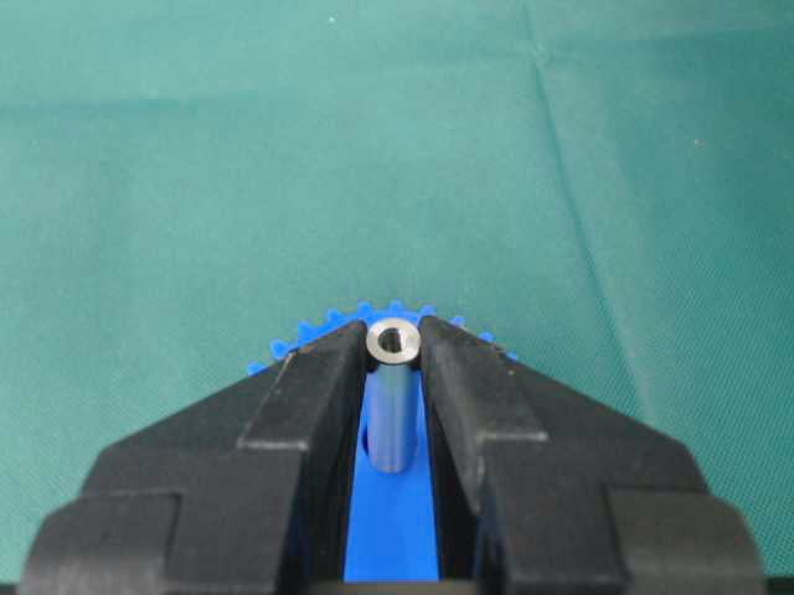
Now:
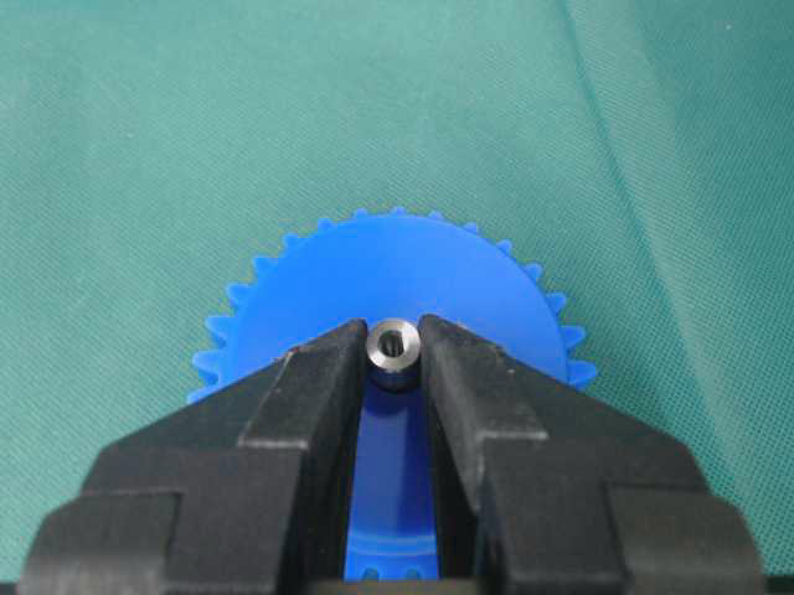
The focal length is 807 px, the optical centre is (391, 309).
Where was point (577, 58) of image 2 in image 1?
[560, 168]
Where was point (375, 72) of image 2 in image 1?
[382, 177]
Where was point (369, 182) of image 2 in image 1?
[374, 274]
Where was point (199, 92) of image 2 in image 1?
[229, 192]
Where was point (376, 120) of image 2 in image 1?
[382, 220]
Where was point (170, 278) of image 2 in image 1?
[199, 354]
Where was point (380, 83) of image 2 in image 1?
[386, 187]
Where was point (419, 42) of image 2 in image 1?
[422, 152]
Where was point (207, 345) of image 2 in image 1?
hidden
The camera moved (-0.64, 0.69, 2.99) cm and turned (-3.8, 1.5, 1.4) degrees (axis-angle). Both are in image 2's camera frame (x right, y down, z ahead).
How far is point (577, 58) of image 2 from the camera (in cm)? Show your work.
Same point in image 1: (560, 168)
Lens distortion: small
Without the rotation = (560, 168) rotated by (3.8, -1.5, -1.4) degrees = (536, 109)
Disparity in y = 109 − 58 = 51 px
Pixels from centre = 109 − 309 = -200 px
Depth = (focal length × move down − pixels from centre × move ahead) ÷ disparity = (807 × 0.69 − (-200) × 2.99) ÷ 51 = (556.83 − (-598)) ÷ 51 = 1154.83 ÷ 51 = 22.6 cm
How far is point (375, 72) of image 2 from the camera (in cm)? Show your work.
Same point in image 1: (382, 177)
Lens distortion: small
Without the rotation = (382, 177) rotated by (3.8, -1.5, -1.4) degrees = (357, 122)
Disparity in y = 122 − 72 = 50 px
Pixels from centre = 122 − 309 = -187 px
Depth = (focal length × move down − pixels from centre × move ahead) ÷ disparity = (807 × 0.69 − (-187) × 2.99) ÷ 50 = (556.83 − (-559.13)) ÷ 50 = 1115.96 ÷ 50 = 22.3 cm
